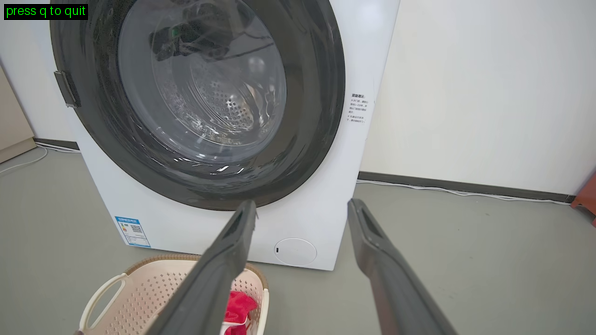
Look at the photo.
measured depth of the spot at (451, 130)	86.4 centimetres
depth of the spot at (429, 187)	99.5 centimetres
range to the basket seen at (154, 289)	49.0 centimetres
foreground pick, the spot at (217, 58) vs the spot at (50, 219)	The spot at (217, 58)
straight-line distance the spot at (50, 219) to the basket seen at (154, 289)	60.7 centimetres
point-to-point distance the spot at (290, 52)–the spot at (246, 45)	9.0 centimetres
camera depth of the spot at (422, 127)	87.3 centimetres
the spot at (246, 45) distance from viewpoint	38.2 centimetres
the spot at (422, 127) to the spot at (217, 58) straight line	77.9 centimetres
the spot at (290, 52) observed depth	34.4 centimetres
